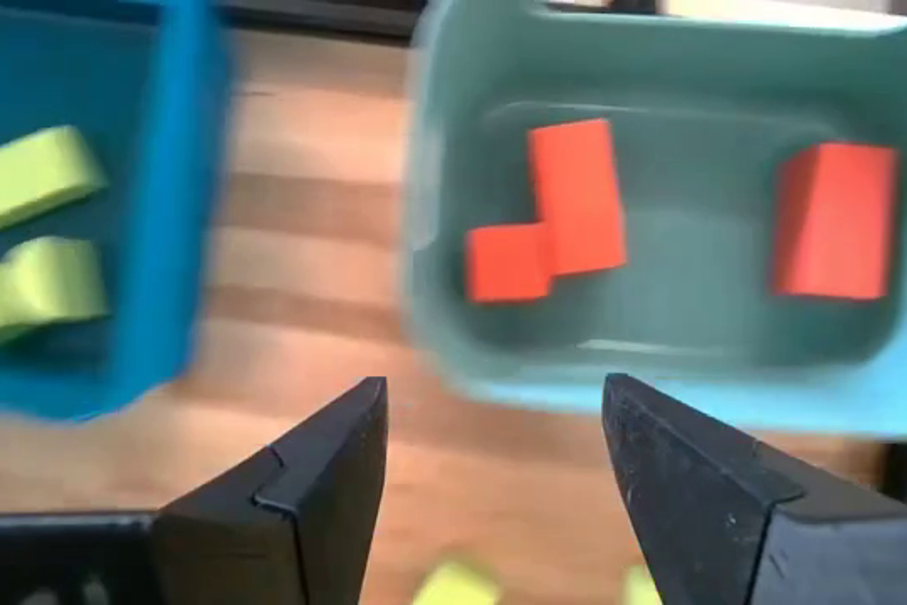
### If the orange block at <837, 178> drifted to the left in the image and the red block at <509, 278> didn't move, would the two get closer horizontally?
(A) yes
(B) no
A

### Taking horizontal pixel position as a number rising toward the right, does the orange block at <837, 178> score higher than the red block at <509, 278>?
(A) yes
(B) no
A

